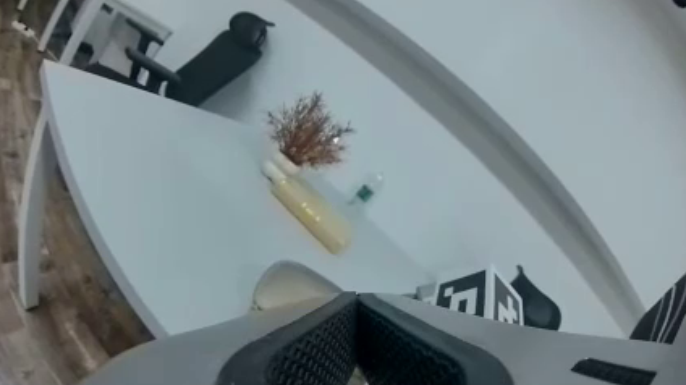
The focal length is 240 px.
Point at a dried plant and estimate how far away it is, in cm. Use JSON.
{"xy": [306, 135], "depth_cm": 60.5}
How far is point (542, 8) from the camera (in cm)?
84.8
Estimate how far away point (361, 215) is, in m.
1.064
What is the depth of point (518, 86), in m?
0.883
